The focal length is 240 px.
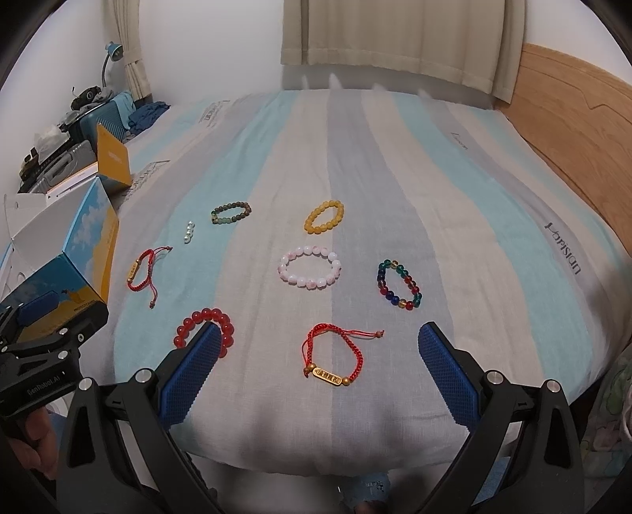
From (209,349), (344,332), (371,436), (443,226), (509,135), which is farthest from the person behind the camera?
(509,135)

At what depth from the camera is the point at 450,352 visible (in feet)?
0.27

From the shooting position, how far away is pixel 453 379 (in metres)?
0.07

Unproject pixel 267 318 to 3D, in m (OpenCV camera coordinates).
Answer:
(-0.062, 0.068, 0.262)

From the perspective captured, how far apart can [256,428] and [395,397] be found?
0.451 feet

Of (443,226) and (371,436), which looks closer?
(371,436)

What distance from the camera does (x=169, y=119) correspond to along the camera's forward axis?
0.88 meters

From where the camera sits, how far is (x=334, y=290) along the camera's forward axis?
0.945ft

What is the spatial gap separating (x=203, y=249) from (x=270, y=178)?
213mm

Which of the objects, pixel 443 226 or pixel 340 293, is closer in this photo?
pixel 340 293

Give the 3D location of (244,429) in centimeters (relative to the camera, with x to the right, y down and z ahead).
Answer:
(-7.4, 16.3, 18.0)

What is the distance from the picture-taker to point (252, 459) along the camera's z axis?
0.16m

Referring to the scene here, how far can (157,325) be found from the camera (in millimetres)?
246

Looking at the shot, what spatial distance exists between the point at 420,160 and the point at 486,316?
0.44 metres

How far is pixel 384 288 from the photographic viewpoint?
287 mm

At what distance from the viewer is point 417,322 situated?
25.9 centimetres

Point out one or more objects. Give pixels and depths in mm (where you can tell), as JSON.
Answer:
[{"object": "bed", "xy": [395, 166], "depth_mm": 516}, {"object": "red bead bracelet", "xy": [226, 328]}]

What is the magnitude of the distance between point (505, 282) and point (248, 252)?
0.38 metres
